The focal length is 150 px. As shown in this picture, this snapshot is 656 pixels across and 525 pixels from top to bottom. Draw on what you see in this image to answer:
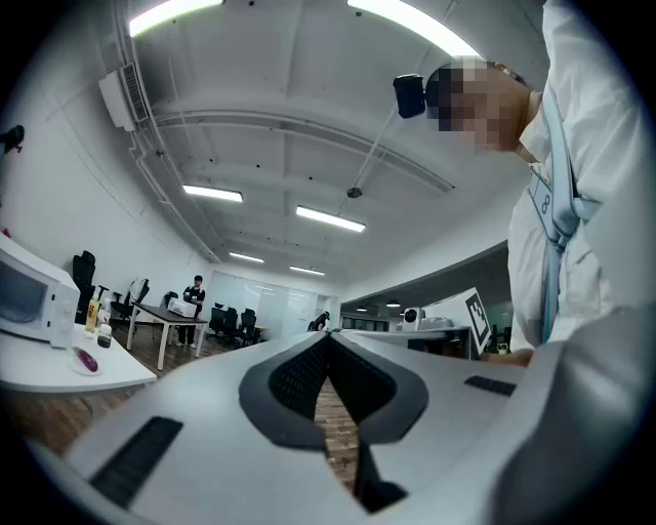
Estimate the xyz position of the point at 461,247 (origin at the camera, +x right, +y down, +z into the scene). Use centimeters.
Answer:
(204.9, -18.2, 192.6)

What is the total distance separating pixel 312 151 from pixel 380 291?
11.400 feet

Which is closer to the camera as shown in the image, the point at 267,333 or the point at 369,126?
the point at 369,126

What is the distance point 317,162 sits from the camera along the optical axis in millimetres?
2288

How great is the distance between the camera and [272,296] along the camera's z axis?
5.31 m

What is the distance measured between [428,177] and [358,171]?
1159 mm

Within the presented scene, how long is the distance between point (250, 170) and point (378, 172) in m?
2.31

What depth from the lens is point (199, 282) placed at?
2.88 m

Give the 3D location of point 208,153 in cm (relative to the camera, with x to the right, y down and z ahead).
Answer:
(-218.2, -195.5, 208.5)

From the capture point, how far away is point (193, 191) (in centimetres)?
201.7

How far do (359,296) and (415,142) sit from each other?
167.98 inches

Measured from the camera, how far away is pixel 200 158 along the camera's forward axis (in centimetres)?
216.9

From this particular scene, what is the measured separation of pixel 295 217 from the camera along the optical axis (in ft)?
12.51

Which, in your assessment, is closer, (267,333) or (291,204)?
(291,204)

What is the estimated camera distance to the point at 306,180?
2.71 m

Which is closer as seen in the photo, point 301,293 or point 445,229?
point 445,229

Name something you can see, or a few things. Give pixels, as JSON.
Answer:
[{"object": "microwave", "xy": [29, 299]}]

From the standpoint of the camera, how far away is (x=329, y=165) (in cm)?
232.2
